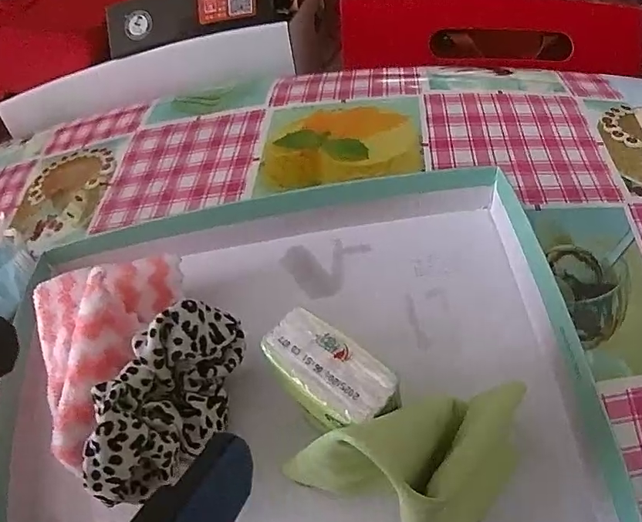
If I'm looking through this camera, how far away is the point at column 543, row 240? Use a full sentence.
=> Relative to the camera, the point at column 543, row 240 sits at a depth of 247 millimetres.
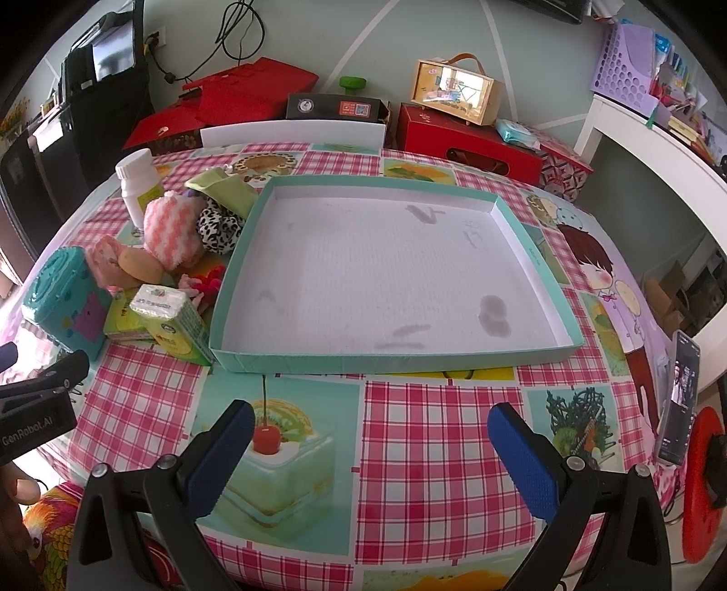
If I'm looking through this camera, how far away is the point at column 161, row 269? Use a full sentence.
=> Relative to the camera, the point at column 161, row 269 sits at a depth of 192 millimetres.
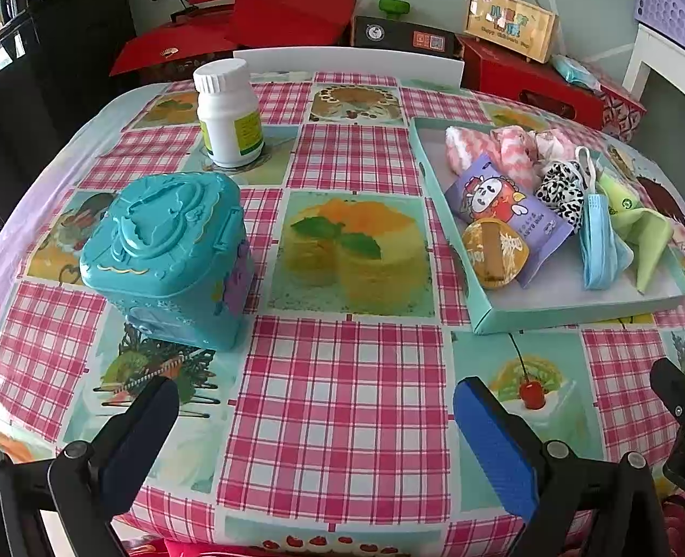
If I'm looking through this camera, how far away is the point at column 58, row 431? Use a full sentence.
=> Relative to the camera, the point at column 58, row 431 sits at a depth of 144 millimetres.
